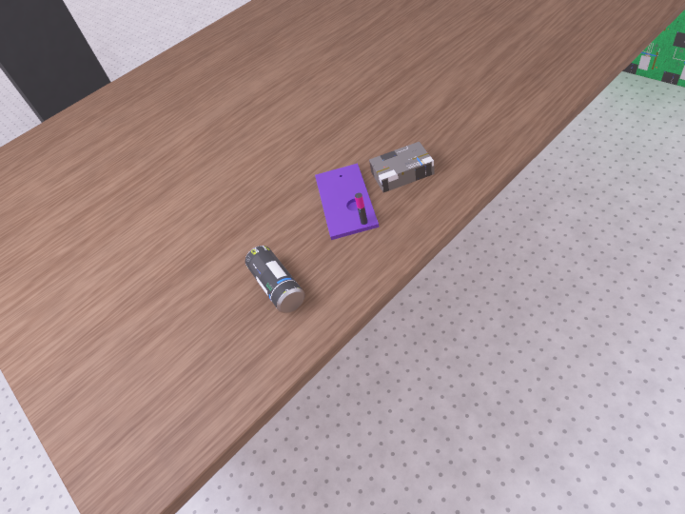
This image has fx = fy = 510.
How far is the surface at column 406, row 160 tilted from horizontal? 0°.
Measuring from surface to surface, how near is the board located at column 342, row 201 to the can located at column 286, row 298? 0.108 m.
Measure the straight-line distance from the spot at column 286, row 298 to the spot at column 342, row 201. 0.264 m.
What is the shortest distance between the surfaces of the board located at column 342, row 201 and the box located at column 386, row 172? 0.022 m.
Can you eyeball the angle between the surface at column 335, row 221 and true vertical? 90°.
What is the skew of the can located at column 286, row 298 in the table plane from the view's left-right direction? 57°.
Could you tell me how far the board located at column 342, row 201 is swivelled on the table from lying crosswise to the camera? 79°.
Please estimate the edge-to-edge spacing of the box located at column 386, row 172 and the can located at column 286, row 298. 0.254 m.
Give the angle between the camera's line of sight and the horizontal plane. 49°.
